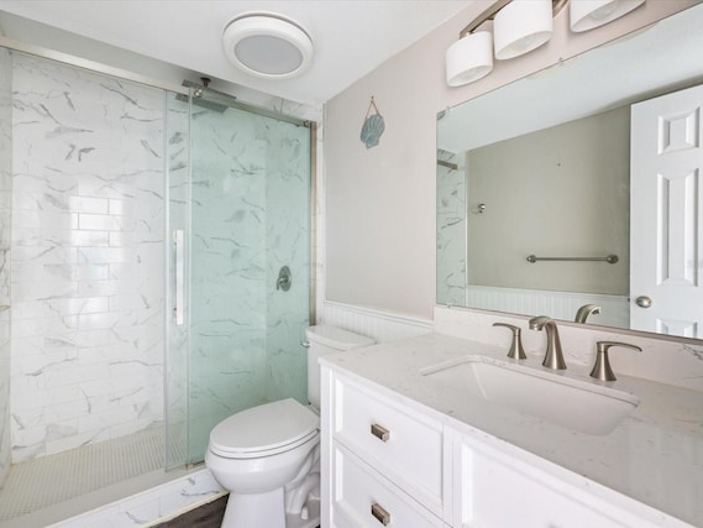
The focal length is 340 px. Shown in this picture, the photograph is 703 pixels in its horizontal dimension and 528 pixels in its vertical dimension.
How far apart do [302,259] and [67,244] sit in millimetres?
1406

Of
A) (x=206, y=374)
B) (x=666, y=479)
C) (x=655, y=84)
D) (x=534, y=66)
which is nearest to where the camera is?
(x=666, y=479)

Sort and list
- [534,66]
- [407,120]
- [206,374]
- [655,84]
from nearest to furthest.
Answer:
1. [655,84]
2. [534,66]
3. [407,120]
4. [206,374]

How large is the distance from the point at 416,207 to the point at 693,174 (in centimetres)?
88

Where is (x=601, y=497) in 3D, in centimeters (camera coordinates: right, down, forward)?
(34, 32, 48)

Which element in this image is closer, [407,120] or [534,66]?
[534,66]

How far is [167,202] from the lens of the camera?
1.75 m

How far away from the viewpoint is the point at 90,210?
2.01 m

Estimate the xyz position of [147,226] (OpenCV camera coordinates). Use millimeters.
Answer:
(-1363, -247, 2180)

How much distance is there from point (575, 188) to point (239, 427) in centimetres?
155

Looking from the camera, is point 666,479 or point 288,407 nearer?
point 666,479

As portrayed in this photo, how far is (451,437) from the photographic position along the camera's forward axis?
0.67m

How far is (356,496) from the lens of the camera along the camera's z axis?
911mm

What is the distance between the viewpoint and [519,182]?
4.04 ft

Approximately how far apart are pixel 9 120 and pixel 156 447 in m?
2.03

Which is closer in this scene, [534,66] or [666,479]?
[666,479]

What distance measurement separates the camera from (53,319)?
1922 mm

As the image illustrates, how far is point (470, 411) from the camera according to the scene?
0.70 meters

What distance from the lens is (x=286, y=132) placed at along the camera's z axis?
2143mm

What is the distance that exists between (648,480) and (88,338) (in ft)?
8.43

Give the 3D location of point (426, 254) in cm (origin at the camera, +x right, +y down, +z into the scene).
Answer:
(33, -4, 151)

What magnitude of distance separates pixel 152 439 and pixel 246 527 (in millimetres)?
1165

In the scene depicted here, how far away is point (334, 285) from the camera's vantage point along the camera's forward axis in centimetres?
208
